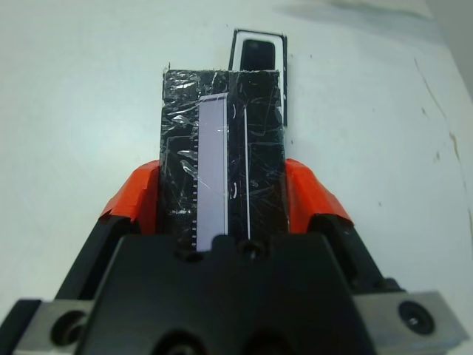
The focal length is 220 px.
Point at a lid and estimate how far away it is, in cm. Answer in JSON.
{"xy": [221, 160], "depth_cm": 11.2}
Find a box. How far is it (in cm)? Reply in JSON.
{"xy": [259, 52], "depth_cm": 18.8}
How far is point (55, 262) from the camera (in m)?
0.133
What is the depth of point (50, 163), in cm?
15.9
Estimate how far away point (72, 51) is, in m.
0.205
